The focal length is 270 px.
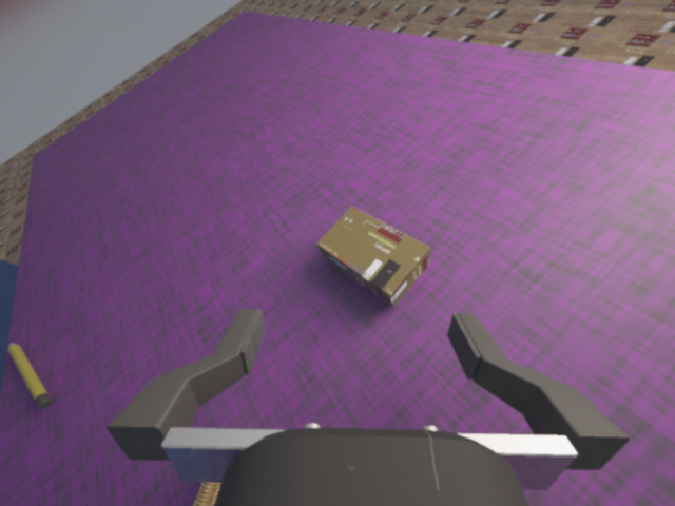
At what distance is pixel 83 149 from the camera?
58.1 cm

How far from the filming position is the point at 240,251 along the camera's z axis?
278 millimetres

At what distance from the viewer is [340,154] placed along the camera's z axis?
30.9 centimetres

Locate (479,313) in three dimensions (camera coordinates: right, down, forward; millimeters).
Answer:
(96, 41, 180)

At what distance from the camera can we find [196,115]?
488 mm

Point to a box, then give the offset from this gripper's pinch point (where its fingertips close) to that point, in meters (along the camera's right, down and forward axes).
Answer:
(375, 254), offset (0.018, -0.037, 0.052)

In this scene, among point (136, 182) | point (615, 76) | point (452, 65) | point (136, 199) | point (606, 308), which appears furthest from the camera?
point (136, 182)

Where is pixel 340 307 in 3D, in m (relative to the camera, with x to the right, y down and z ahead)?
(0.002, 0.043, 0.213)

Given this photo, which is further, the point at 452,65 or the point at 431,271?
the point at 452,65

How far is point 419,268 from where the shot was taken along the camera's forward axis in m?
0.195

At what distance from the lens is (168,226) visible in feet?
1.118

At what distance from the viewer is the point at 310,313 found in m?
0.218

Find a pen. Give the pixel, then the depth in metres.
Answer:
(30, 376), 0.269 metres

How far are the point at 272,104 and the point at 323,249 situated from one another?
1.048 ft

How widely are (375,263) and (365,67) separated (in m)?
0.339

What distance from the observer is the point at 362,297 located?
0.694ft

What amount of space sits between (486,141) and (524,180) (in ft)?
0.189

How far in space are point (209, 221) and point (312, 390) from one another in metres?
0.232

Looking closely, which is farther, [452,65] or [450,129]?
[452,65]
